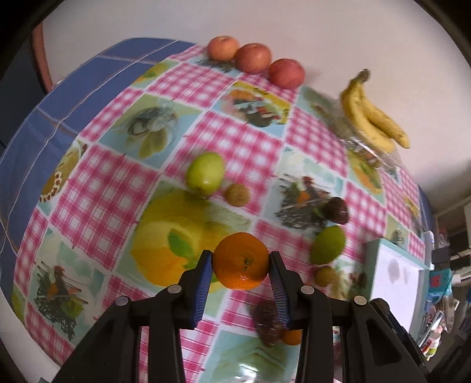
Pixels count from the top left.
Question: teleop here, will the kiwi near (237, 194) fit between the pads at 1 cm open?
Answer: no

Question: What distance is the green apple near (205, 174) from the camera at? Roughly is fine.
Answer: 17 cm

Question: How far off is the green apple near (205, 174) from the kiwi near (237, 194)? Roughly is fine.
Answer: 4 cm

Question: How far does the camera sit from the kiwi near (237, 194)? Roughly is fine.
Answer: 18 cm

